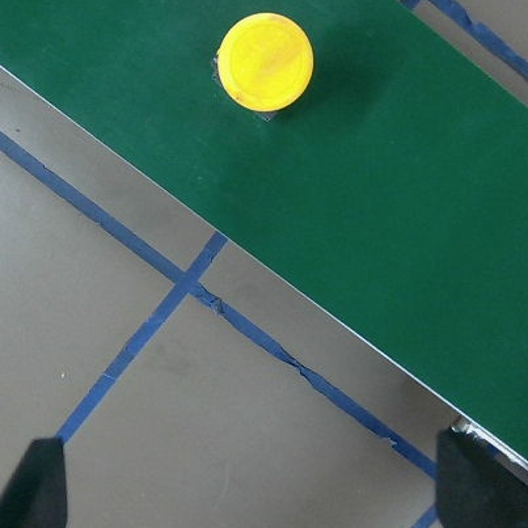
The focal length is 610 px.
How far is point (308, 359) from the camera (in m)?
0.41
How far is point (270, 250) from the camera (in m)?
0.33
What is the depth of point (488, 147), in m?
0.32
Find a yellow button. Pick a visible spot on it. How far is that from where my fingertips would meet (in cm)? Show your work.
Where the fingertips would meet: pixel (246, 447), depth ≈ 16.0 cm
Yellow button: pixel (265, 62), depth ≈ 27.8 cm
Ahead = object depth - fingertip depth = 27.8 - 16.0 = 11.8 cm
Right of the fingertips ≈ 1.7 cm
Down from the fingertips ≈ -13.3 cm
Total distance = √(ahead² + right² + down²) = √(11.8² + 1.7² + (-13.3)²) = 17.9 cm
